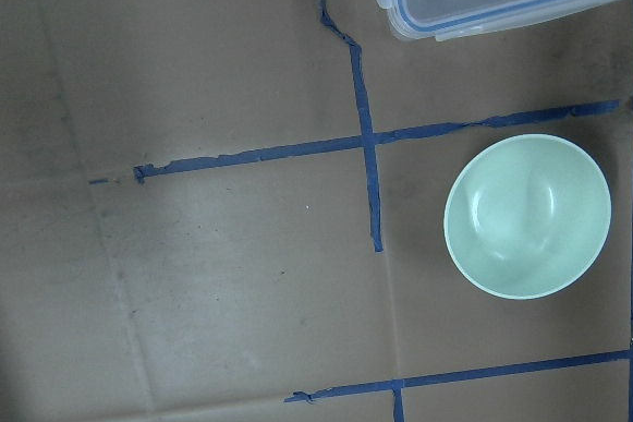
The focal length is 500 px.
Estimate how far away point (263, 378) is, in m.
0.496
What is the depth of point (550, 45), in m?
0.422
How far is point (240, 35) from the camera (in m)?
0.415
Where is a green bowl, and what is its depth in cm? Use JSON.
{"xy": [526, 224], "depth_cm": 45.4}
